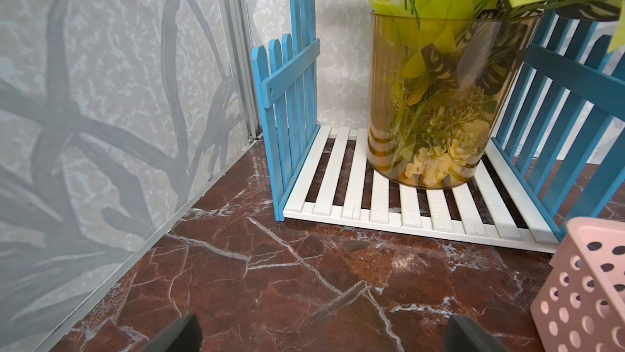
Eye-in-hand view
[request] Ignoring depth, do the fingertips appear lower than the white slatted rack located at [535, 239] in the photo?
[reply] Yes.
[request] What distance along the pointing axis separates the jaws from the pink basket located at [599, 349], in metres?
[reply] I'd say 0.022 metres.
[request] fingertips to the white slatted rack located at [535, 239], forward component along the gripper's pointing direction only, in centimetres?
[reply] That'd be 13.7 centimetres.
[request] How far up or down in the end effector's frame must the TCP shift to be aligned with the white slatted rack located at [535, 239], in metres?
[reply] You'd move 0.070 metres down.
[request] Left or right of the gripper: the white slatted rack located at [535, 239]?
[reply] The answer is right.
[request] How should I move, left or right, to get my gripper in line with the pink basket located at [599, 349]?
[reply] Going by the photo, right.
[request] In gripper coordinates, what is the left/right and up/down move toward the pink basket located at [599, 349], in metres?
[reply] You'd move 0.146 metres right and 0.047 metres down.
